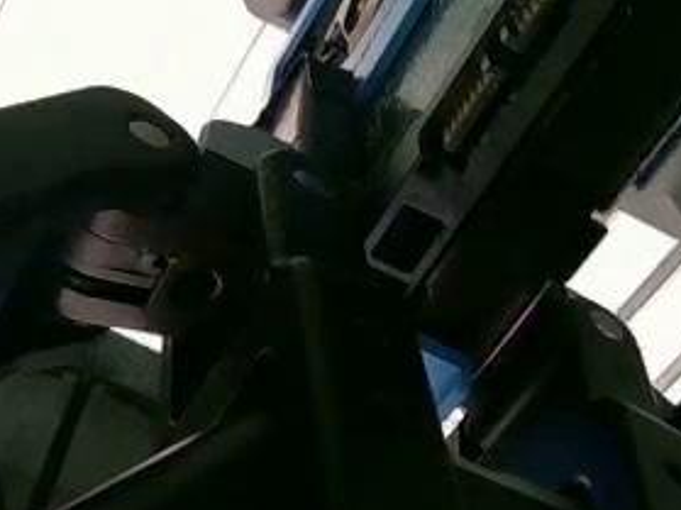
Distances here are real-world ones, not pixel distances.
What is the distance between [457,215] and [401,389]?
3.4cm

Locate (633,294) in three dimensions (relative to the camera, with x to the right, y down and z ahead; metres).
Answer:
(0.126, 0.017, 0.418)

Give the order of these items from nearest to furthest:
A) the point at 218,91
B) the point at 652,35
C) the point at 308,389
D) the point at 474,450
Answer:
the point at 308,389, the point at 652,35, the point at 474,450, the point at 218,91

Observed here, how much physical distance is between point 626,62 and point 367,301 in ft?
0.128

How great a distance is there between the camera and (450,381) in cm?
12.6

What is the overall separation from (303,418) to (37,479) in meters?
1.386

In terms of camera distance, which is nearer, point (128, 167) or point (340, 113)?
point (128, 167)

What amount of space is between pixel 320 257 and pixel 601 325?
0.139 feet

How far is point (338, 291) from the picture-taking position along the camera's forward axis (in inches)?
3.75

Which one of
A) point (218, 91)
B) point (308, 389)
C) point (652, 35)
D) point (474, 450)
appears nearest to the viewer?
point (308, 389)

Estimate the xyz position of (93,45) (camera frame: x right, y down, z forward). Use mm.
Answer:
(-93, -80, 364)

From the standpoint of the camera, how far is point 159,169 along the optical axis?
4.13 inches

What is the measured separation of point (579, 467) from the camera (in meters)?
0.105

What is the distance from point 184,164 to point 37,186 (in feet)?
0.063

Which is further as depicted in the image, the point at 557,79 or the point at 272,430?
the point at 557,79

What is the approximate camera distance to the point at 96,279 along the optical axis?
109mm

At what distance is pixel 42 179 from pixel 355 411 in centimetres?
3.9

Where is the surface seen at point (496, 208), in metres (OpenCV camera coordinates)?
(0.018, -0.005, 0.114)

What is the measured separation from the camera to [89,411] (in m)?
1.497

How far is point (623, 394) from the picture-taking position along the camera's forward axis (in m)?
0.114

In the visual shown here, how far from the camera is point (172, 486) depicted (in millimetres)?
76

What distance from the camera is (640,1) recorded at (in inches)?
3.98

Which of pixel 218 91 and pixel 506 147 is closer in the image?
pixel 506 147
